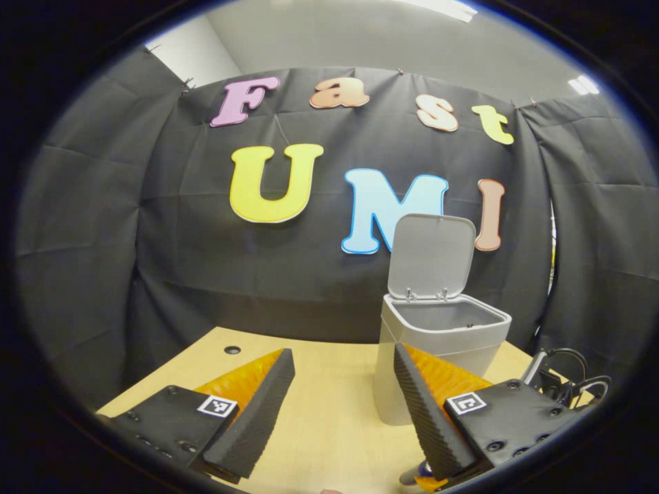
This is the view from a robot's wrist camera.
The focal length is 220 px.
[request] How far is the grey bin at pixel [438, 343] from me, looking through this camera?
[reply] 10.9in
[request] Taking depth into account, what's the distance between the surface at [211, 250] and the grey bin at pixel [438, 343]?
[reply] 32.1in
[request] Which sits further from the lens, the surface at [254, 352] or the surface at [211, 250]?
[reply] The surface at [211, 250]
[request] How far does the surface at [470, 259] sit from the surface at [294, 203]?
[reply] 23.4in
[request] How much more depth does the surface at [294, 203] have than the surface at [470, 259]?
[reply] 10.8in
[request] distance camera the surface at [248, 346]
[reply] 27.0in
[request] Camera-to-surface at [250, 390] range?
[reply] 3.3in
